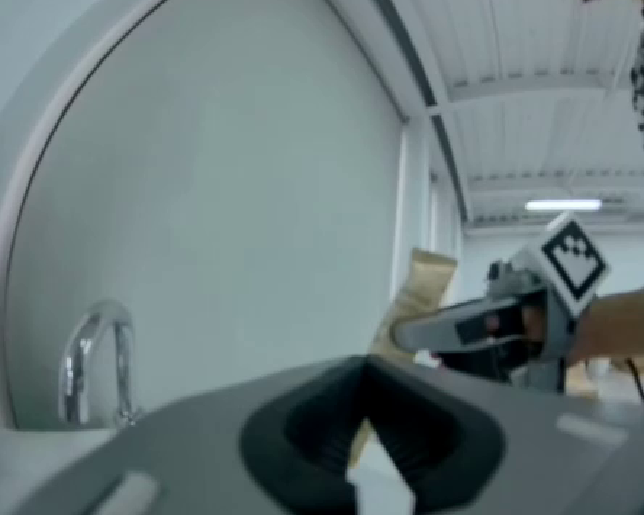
Is the camera more than 130 cm away from point (290, 261)? Yes or no?
Answer: no
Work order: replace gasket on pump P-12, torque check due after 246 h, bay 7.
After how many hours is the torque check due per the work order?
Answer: 246 h
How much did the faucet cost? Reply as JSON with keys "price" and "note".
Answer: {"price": null, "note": "can't tell from the photo"}
Please estimate how far point (290, 261) lies from the tan wrapper seen at (417, 289). (Unit: cm) A rough figure will do.
Answer: 55 cm
From where this photo was taken, how far away is the tan wrapper seen at (417, 289)? (Unit: cm) A rough figure will do.
Answer: 18 cm
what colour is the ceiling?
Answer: White
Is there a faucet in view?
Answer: Yes, on the left.
Is the distance from the camera to point (434, 308) greater than the distance to point (238, 324)? Yes or no?
Answer: no
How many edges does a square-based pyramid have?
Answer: A square-based pyramid has 8 edges.
